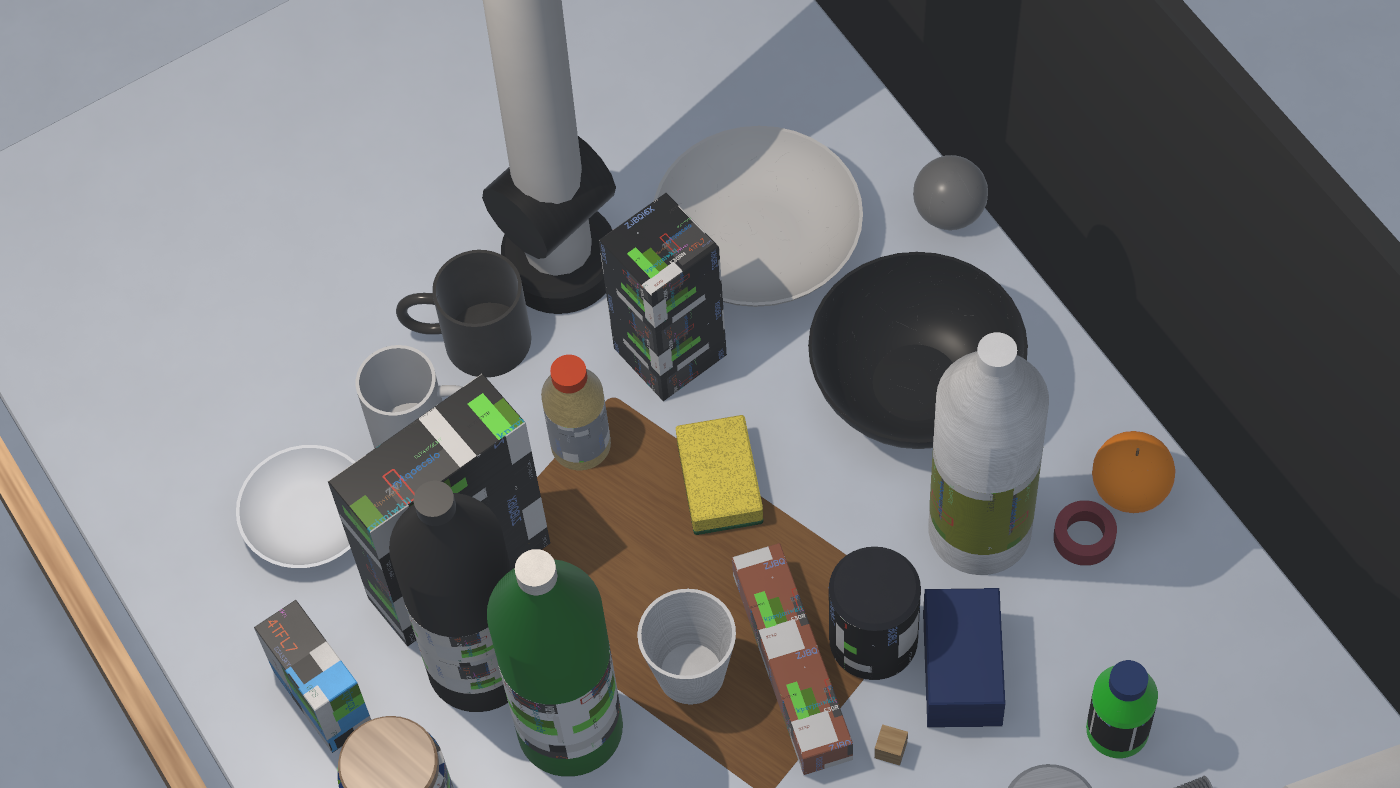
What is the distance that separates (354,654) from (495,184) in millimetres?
415

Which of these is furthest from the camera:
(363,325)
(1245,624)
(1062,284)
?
(1062,284)

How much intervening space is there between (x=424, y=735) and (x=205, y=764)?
929 millimetres

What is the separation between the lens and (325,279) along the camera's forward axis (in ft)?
8.588

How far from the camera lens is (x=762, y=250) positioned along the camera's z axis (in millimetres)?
2608

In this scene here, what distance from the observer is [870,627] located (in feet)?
7.596

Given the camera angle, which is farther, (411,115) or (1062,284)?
(1062,284)

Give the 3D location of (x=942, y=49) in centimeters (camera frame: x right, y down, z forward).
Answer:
(24.9, -35.3, 297.7)

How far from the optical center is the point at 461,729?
240.5cm

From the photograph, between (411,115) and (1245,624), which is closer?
(1245,624)

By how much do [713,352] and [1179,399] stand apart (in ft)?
1.928

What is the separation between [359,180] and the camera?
104.98 inches

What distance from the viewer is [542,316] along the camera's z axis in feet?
8.496

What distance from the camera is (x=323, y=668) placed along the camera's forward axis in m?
2.335

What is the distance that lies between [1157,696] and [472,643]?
1.790 ft

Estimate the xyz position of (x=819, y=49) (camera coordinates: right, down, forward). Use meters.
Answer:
(0.112, -0.322, 2.714)

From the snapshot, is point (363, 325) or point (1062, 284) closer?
point (363, 325)

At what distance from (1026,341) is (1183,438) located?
51.6 centimetres

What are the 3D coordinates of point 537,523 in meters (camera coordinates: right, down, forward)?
(-0.136, 0.109, 2.435)

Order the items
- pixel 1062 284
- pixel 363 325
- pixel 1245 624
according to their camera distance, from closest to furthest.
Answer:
pixel 1245 624
pixel 363 325
pixel 1062 284

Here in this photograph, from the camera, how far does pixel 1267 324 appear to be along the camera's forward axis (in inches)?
103.08

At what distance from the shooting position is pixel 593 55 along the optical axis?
272.2 cm

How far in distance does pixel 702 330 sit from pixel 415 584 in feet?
1.347
